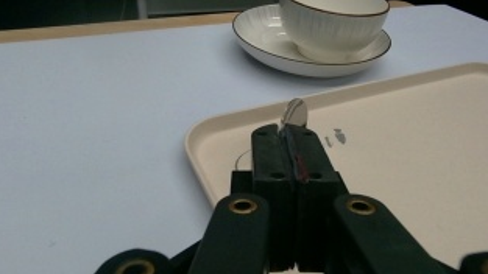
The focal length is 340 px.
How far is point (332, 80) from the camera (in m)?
0.362
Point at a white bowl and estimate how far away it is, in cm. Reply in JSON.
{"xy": [348, 3], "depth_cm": 39.2}
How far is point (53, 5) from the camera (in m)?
1.504
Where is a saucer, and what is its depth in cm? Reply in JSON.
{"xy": [262, 38], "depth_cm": 41.6}
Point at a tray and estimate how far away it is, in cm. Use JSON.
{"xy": [451, 140], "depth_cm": 28.7}
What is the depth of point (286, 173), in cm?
8.4
